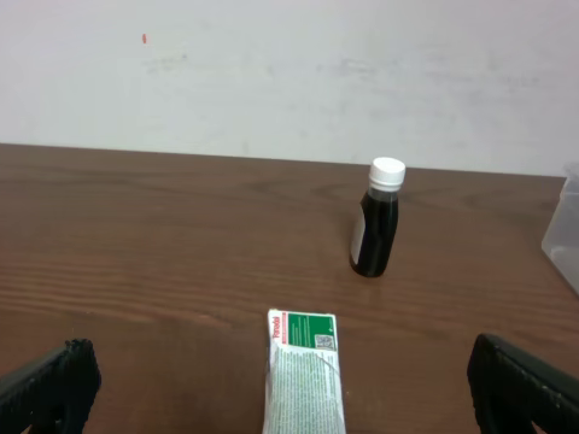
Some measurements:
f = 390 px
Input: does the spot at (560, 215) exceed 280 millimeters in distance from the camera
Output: yes
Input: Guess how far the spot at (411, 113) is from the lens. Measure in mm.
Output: 584 millimeters
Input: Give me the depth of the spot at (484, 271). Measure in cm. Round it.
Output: 41 centimeters
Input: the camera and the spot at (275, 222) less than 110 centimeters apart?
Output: yes
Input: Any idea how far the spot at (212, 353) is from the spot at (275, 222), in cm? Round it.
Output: 20 centimeters
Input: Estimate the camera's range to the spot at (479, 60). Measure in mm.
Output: 545 millimeters
